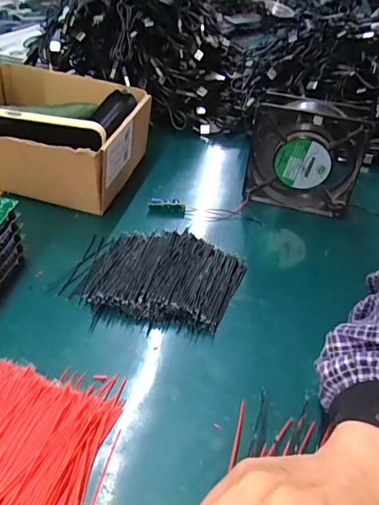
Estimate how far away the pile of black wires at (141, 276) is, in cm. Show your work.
Edge pixels: (75, 266), (237, 289)
True span: about 15.4 cm
Apparent span = sqrt((237 - 75)^2 + (289 - 266)^2) = 164 px
Focal length: about 460 px
Depth = focal length * true span / apparent span = 460 * 15.4 / 164 = 43.2 cm
